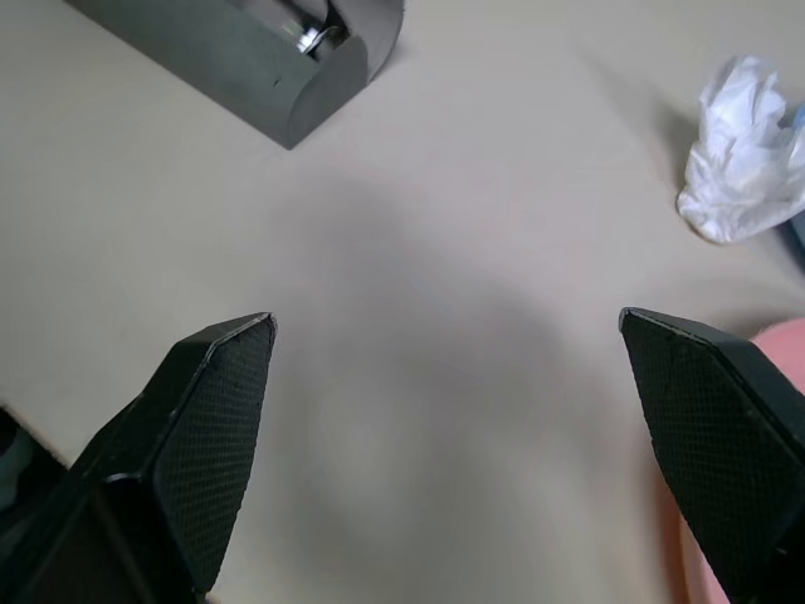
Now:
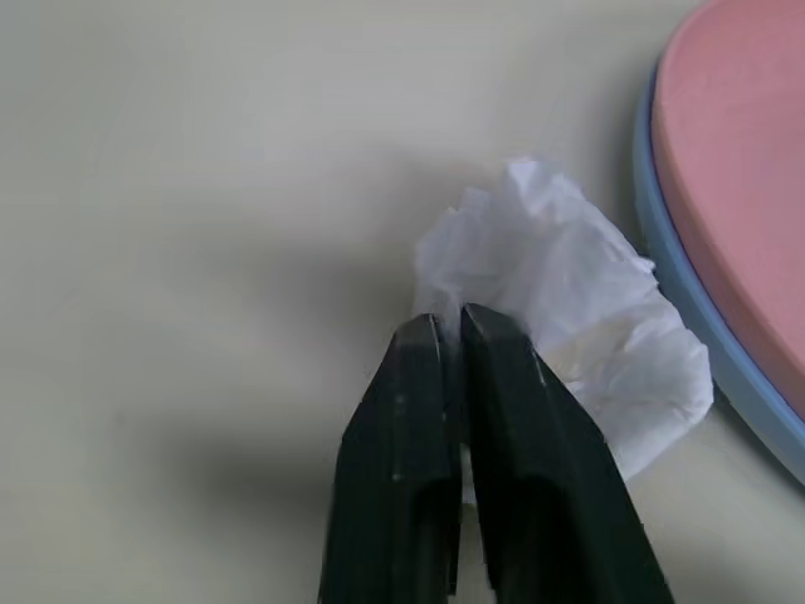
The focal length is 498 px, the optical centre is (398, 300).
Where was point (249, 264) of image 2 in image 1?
[579, 132]
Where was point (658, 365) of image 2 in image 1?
[780, 181]
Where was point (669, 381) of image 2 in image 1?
[784, 187]
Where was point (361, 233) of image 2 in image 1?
[626, 131]
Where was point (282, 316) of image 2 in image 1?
[597, 155]
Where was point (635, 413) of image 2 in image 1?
[768, 198]
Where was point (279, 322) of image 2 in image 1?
[596, 157]
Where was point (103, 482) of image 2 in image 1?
[539, 194]
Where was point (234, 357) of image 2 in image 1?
[579, 165]
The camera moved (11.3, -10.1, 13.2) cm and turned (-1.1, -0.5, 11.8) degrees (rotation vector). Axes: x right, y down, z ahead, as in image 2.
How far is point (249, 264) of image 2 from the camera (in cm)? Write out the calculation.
Same point in image 1: (579, 132)
Lens distortion: small
Corrected for the turn = (579, 132) rotated by (1.1, 0.5, -11.8) degrees = (546, 86)
Shift in x = 546 - 249 = 297 px
Pixels from centre = 546 - 398 = 148 px
Depth = (focal length * move right - pixels from centre * move ahead) / shift = (498 * 11.3 - 148 * 13.2) / 297 = (5627.4 - 1953.6) / 297 = 3673.8 / 297 = 12.4 cm
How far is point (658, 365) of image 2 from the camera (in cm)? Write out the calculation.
Same point in image 1: (780, 181)
Lens distortion: small
Corrected for the turn = (780, 181) rotated by (1.1, 0.5, -11.8) degrees = (755, 93)
Shift in y = 93 - 365 = -272 px
Pixels from centre = 93 - 300 = -207 px
Depth = (focal length * move down - pixels from centre * move ahead) / shift = (498 * (-10.1) - (-207) * 13.2) / (-272) = (-5029.8 - (-2732.4)) / (-272) = -2297.4 / (-272) = 8.4 cm
